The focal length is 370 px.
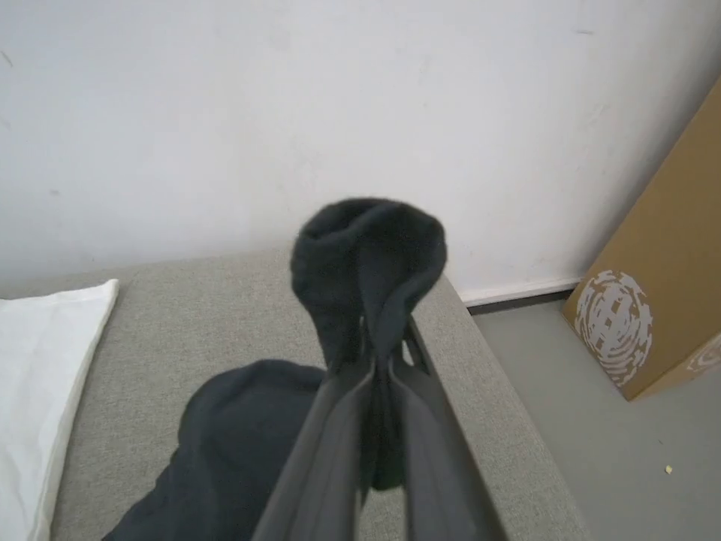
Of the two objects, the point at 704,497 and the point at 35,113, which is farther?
the point at 704,497

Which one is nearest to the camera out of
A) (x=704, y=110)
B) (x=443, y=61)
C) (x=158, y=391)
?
(x=158, y=391)

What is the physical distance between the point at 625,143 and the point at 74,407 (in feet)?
2.604

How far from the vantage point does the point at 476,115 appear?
0.497 m

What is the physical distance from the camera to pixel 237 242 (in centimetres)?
56.8

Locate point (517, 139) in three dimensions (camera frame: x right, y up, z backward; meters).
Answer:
(0.233, 0.195, -0.539)

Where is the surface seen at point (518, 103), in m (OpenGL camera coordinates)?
(0.217, 0.230, -0.497)

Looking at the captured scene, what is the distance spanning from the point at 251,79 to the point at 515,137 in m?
0.369

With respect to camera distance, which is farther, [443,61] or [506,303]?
[506,303]

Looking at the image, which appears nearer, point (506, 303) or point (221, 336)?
point (221, 336)

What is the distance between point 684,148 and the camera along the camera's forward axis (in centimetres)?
53.7

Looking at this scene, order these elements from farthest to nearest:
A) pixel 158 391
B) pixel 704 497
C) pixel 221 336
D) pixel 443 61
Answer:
pixel 704 497 > pixel 443 61 > pixel 221 336 > pixel 158 391

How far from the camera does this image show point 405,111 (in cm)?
47.3

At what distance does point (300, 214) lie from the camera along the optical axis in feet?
1.825

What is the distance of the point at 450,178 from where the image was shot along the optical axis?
0.566m

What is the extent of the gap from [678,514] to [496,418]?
556mm

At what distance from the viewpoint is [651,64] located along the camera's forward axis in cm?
49.1

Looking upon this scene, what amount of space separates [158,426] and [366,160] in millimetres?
387

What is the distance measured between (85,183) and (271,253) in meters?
0.235

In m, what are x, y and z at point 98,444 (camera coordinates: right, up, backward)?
(-0.193, -0.128, -0.278)

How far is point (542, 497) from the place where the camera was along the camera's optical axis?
28.0 cm

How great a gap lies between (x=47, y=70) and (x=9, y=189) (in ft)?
0.538

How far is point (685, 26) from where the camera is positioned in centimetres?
45.9
